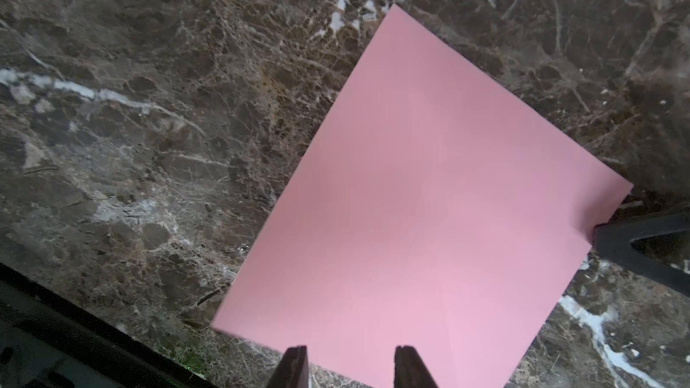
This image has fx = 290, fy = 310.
Estimate the pink paper's real width, not how big it looks in the image.
18.9 cm.

